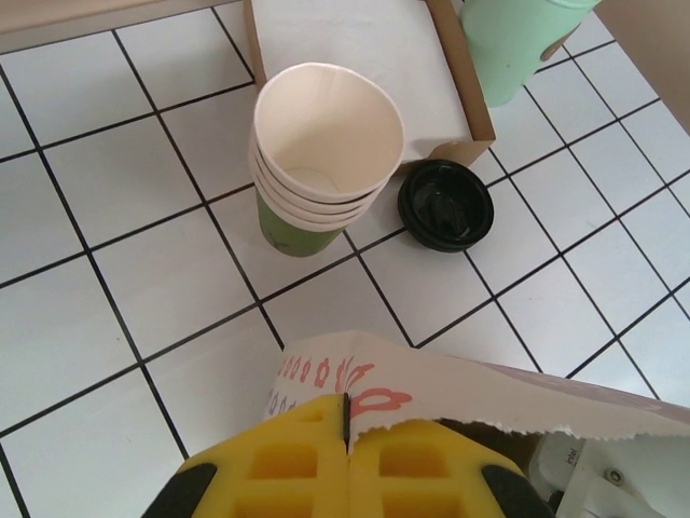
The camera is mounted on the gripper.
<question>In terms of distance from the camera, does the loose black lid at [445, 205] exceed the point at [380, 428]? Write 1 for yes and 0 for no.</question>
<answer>1</answer>
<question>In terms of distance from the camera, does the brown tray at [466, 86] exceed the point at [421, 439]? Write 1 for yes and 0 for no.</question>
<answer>1</answer>
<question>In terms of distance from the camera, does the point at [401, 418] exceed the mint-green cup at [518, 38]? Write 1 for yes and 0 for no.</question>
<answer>0</answer>
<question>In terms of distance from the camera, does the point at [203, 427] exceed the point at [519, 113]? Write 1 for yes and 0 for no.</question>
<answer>0</answer>
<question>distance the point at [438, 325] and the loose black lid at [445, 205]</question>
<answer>114 mm</answer>
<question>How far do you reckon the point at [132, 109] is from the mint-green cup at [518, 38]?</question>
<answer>363 mm</answer>
